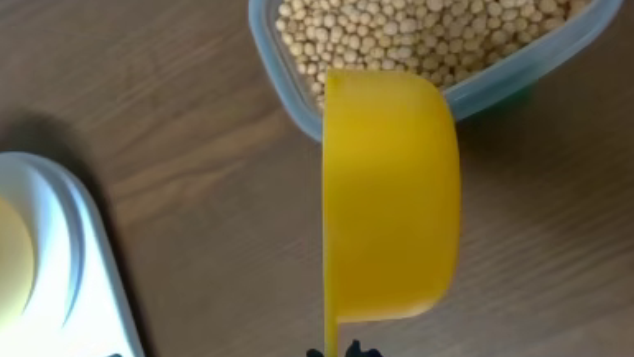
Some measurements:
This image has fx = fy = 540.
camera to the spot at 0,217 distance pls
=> I'd say 29.3 centimeters.
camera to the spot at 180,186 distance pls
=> I'd say 34.0 centimeters.
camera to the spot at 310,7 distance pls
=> I'd say 27.5 centimeters.
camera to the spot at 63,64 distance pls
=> I'd say 39.1 centimeters.
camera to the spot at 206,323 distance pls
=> I'd say 31.5 centimeters.
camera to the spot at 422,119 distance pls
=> I'd say 10.7 centimeters.
